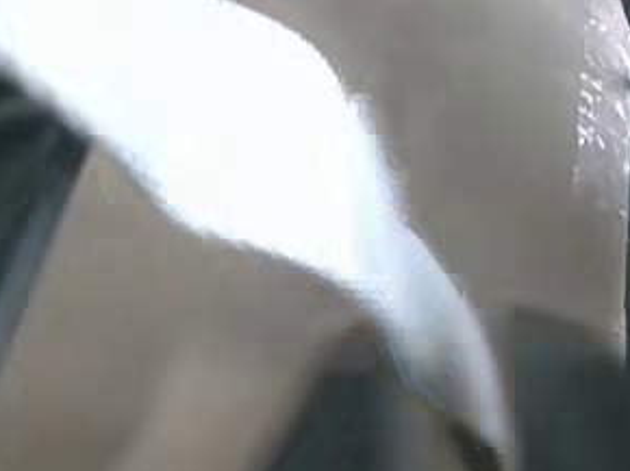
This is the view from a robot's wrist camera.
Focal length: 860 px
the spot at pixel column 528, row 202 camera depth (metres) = 0.24
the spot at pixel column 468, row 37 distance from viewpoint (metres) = 0.26
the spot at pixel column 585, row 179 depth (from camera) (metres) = 0.27
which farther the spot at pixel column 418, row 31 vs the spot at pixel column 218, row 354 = spot at pixel column 418, row 31
